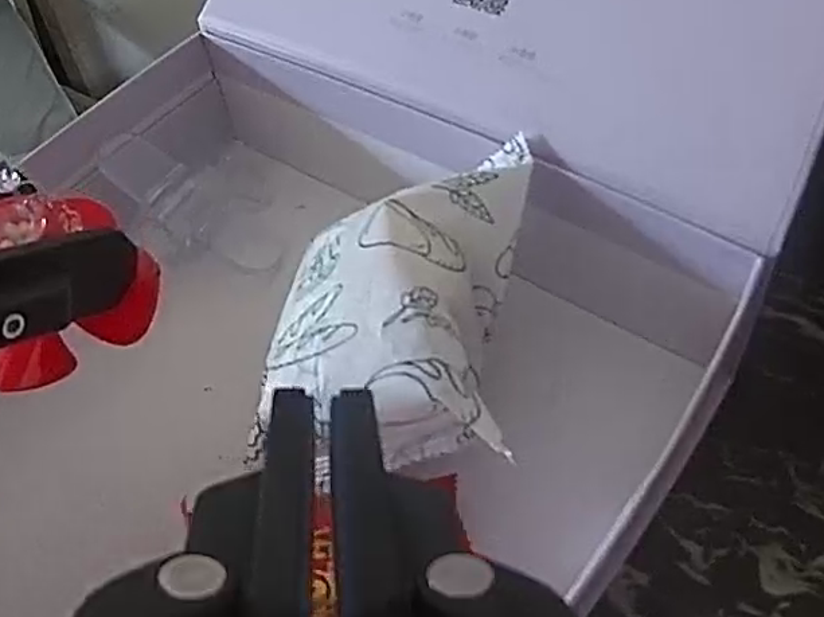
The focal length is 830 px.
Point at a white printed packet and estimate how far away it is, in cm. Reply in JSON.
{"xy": [391, 307], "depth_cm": 19.8}
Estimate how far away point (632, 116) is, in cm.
21.8
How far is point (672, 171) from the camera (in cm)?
20.8
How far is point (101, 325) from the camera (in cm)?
17.5
